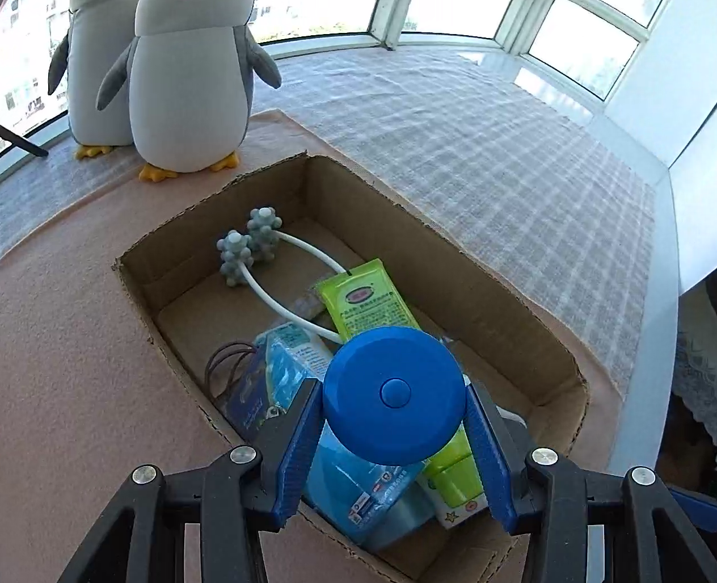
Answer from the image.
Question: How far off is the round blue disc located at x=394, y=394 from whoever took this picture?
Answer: 111 millimetres.

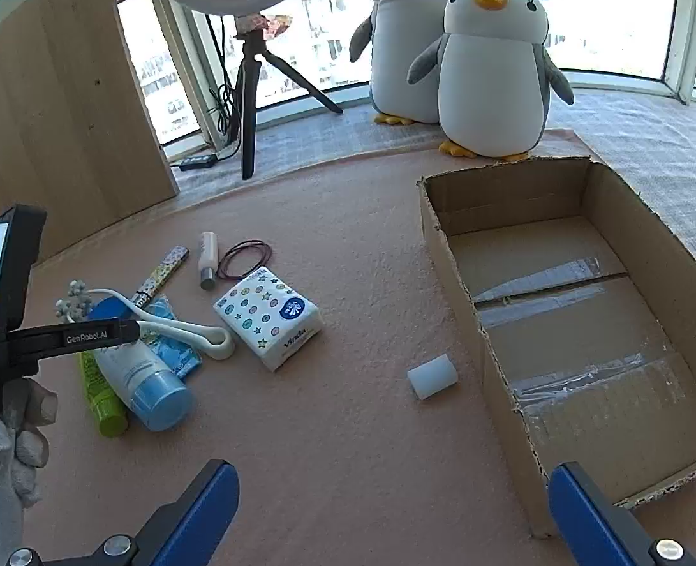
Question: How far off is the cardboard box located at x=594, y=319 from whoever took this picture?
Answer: 249 millimetres.

